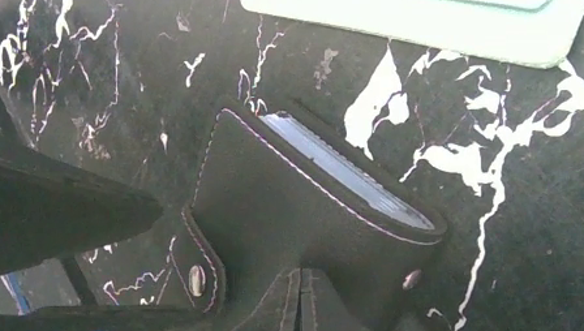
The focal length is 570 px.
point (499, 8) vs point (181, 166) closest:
Point (499, 8).
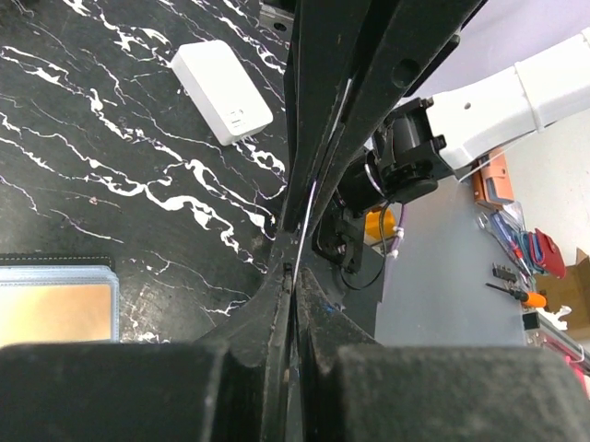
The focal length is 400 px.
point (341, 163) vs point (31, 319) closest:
Point (341, 163).
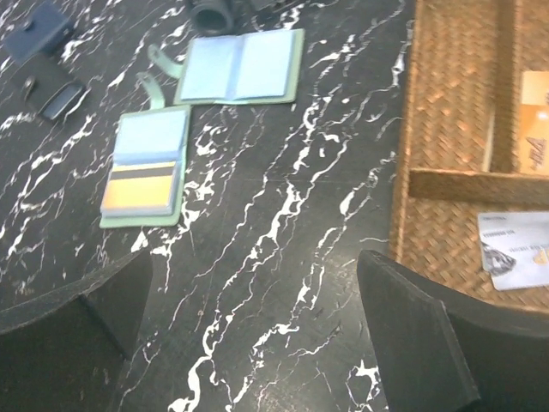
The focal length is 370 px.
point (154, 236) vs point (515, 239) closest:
Point (515, 239).
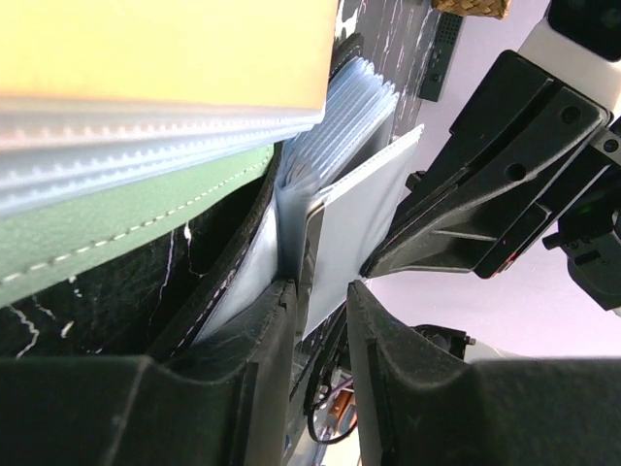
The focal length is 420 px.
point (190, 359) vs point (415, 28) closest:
Point (190, 359).
